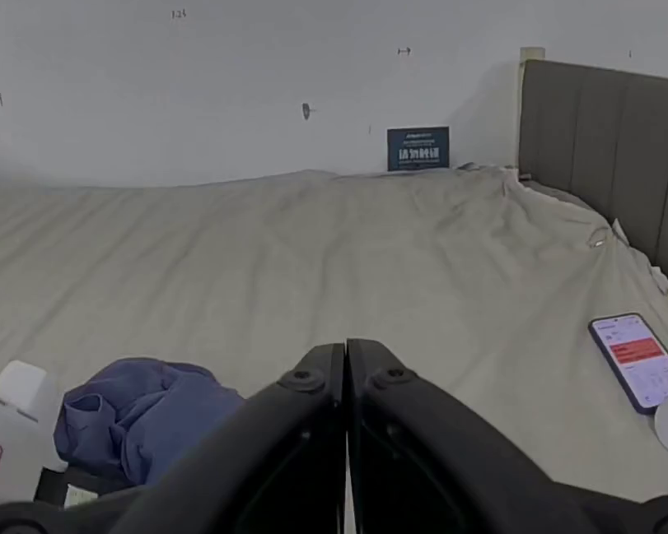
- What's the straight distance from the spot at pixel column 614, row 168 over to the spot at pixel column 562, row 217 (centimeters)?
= 13.7
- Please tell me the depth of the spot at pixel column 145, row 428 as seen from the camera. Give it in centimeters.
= 37.7
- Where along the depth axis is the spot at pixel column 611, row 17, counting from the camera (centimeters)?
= 109.7
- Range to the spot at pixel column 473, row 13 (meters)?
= 1.096
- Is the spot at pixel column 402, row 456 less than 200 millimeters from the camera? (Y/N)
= Y
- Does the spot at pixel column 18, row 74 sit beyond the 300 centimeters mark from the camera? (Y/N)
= N
